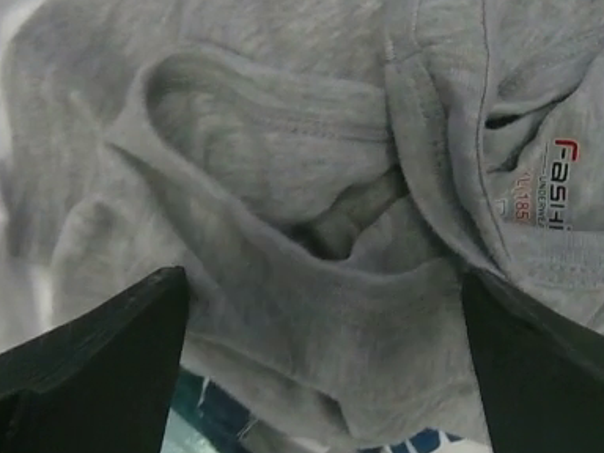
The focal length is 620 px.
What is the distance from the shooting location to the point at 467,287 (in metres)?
0.151

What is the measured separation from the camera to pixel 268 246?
149 mm

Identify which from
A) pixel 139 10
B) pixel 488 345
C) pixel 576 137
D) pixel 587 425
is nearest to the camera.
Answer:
pixel 587 425

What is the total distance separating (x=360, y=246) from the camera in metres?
0.159

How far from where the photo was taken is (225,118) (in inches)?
6.15

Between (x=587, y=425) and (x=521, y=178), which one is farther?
(x=521, y=178)

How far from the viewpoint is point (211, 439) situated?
0.191m

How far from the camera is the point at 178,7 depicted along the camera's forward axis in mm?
176

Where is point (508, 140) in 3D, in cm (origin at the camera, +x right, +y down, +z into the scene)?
(5.3, -2.2, 15.4)

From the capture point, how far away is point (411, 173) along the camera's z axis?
154 millimetres

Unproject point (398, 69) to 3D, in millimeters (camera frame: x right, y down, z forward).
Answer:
(24, -38, 149)

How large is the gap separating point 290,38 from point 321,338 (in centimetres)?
7.5

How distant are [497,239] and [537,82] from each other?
0.145 feet

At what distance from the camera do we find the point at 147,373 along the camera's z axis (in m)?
0.122

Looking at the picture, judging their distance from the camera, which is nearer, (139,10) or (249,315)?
(249,315)

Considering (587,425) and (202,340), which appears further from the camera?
(202,340)

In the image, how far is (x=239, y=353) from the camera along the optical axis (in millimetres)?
161

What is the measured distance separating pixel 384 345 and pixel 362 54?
0.243 ft

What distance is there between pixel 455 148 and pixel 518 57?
0.038 metres

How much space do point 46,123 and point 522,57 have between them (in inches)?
5.10

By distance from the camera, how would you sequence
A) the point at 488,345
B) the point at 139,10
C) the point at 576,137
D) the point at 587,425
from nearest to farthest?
1. the point at 587,425
2. the point at 488,345
3. the point at 576,137
4. the point at 139,10

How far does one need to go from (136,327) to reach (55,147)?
3.13 inches

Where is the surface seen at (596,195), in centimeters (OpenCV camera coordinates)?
(7.5, -0.8, 15.4)
